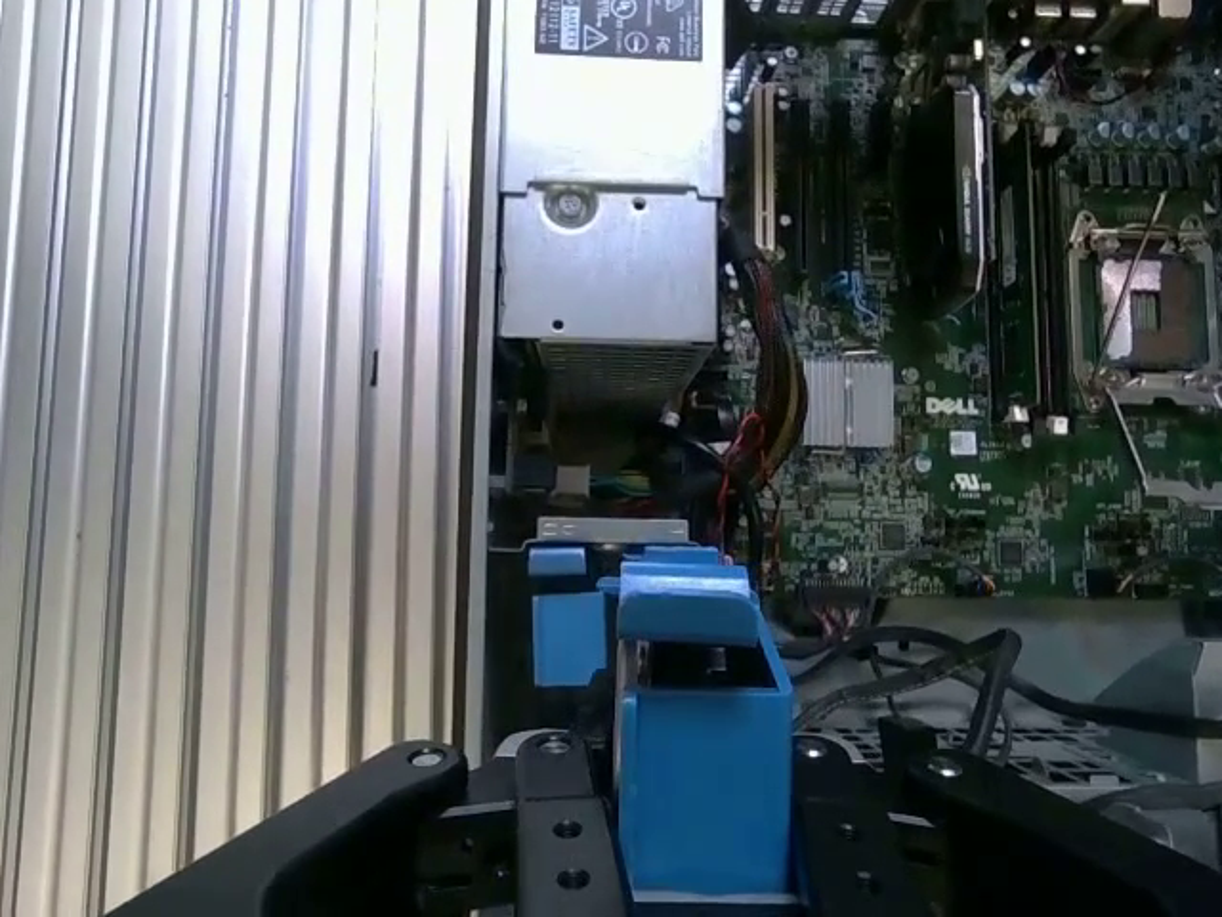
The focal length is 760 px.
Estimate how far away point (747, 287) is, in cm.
29.9
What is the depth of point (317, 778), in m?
0.35
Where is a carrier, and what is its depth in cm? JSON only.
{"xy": [703, 746], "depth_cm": 10.0}
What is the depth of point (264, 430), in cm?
37.0
